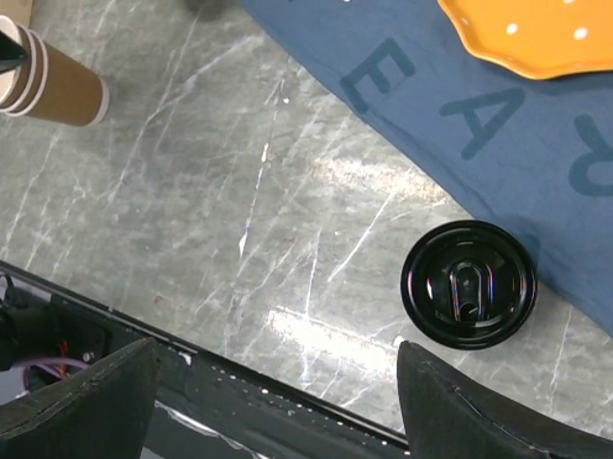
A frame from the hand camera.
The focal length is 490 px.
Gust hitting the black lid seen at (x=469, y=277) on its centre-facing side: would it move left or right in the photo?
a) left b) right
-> b
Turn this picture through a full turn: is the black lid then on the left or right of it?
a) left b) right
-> b
